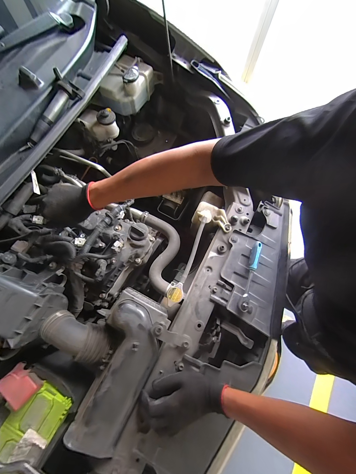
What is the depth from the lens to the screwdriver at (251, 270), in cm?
50.1
